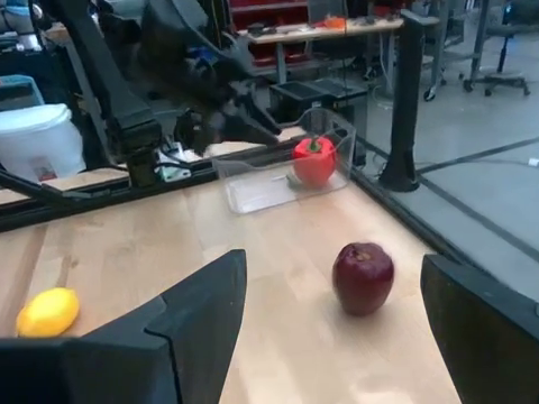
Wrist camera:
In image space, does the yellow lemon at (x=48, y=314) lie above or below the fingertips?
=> Below
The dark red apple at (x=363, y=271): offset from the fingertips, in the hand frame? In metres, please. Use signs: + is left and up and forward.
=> -0.050, -0.148, 0.243
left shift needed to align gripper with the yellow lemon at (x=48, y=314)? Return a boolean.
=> True
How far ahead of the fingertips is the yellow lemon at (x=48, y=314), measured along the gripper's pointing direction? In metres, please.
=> 0.241
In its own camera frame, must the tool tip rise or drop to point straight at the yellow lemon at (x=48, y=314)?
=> down
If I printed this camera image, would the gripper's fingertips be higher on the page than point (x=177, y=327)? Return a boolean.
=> True
